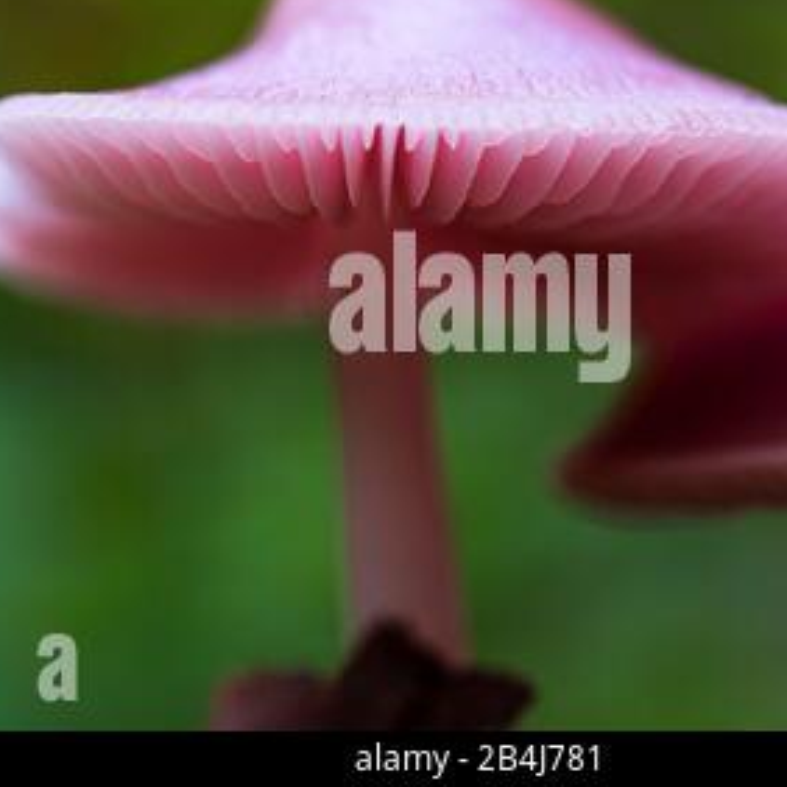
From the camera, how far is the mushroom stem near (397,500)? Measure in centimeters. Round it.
about 13cm

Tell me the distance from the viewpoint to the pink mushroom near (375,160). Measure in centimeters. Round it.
about 11cm

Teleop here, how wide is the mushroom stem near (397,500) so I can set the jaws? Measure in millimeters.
about 5mm

